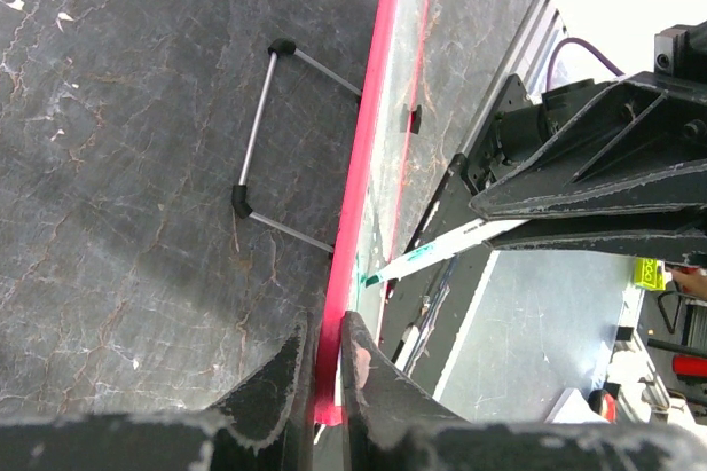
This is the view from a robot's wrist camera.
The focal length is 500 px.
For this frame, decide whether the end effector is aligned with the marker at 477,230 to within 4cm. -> no
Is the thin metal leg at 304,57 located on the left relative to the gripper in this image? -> yes
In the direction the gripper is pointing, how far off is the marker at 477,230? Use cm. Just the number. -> 6
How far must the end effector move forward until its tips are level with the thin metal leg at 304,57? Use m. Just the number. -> 0.32
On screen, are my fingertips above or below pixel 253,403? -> above
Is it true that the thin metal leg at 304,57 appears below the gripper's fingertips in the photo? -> no
